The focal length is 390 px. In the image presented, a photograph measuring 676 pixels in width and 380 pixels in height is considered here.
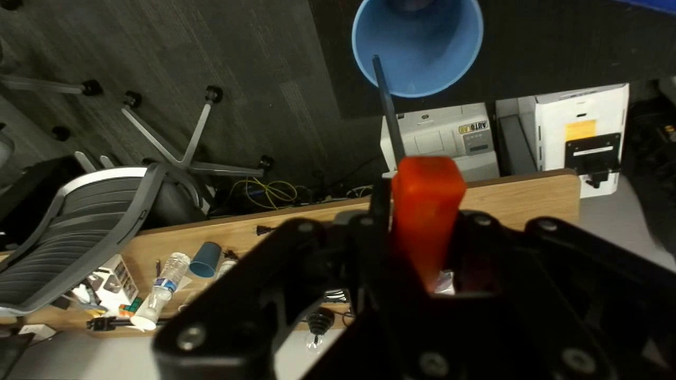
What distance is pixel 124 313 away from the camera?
1.379 meters

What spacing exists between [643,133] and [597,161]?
27.1 centimetres

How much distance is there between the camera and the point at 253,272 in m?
0.100

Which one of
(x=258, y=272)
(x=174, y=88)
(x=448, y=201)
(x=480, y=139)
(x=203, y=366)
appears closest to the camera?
(x=203, y=366)

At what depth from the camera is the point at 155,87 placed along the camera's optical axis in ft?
6.206

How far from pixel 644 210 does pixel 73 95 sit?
8.123 ft

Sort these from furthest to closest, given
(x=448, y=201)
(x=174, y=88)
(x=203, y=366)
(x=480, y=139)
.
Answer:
(x=174, y=88), (x=480, y=139), (x=448, y=201), (x=203, y=366)

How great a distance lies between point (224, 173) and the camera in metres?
1.900

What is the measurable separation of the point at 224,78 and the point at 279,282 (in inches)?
73.03

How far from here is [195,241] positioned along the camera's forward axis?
1073 millimetres

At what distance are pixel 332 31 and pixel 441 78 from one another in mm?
195

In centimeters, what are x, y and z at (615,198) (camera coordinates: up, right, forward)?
(-2.2, 82.6, 116.2)

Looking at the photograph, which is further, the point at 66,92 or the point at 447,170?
the point at 66,92

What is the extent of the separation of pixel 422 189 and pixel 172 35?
6.171ft

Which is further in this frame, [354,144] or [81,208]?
[354,144]

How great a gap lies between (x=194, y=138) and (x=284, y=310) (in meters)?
1.905

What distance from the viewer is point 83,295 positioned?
1325 mm

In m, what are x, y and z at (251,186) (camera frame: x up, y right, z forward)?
(0.028, -0.477, 2.096)

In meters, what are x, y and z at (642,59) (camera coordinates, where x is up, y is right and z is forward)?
(0.141, 0.325, 0.416)

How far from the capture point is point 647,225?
1.068 metres

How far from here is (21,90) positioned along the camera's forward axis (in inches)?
80.49

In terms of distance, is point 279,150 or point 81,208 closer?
point 81,208

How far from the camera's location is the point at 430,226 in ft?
0.433
